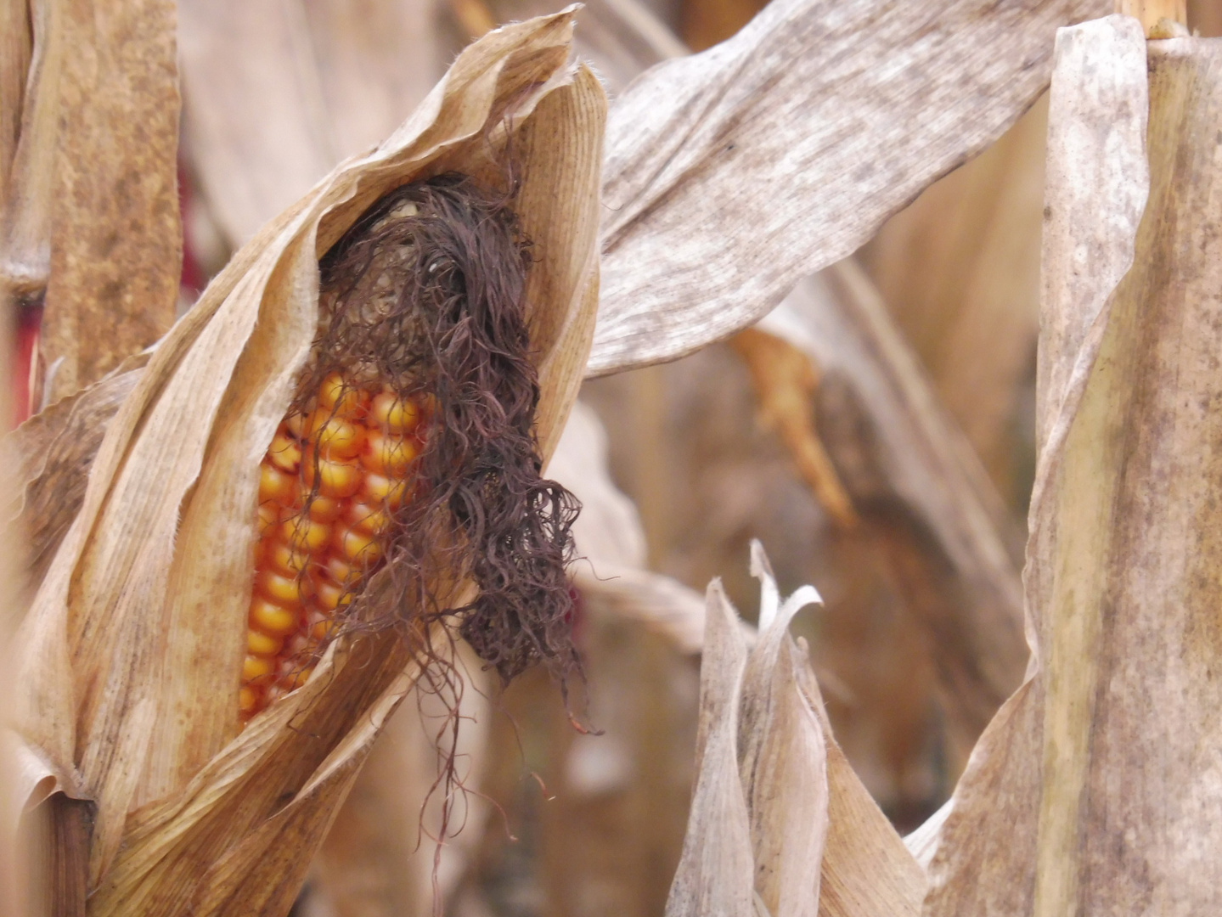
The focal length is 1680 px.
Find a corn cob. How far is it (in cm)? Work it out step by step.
Pixel: (414, 448)
Opposite edges: (389, 621), (451, 173)
Size in the image = sqrt((451 - 389)^2 + (621 - 173)^2) = 452 px
Actual size: about 6.8 cm
Distance from the camera = focal length * actual size / size in the image = 1680 * 6.8 / 452 = 25.3 cm
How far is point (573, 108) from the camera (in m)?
0.261
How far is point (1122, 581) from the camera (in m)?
0.258
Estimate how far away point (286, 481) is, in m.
0.254
